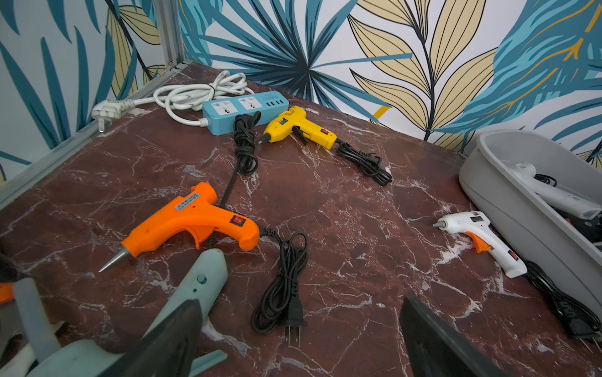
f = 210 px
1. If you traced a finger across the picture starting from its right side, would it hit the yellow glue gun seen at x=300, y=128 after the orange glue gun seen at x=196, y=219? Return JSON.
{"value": "no"}
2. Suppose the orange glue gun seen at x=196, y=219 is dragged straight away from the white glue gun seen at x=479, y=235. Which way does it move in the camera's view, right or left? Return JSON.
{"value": "left"}
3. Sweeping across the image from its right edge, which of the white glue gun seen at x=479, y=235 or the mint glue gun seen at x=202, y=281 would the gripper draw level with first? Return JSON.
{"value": "the white glue gun"}
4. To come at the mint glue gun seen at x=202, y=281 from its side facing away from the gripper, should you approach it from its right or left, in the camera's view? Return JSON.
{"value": "left"}
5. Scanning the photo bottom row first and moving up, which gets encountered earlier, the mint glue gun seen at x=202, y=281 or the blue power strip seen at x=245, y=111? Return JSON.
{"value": "the mint glue gun"}
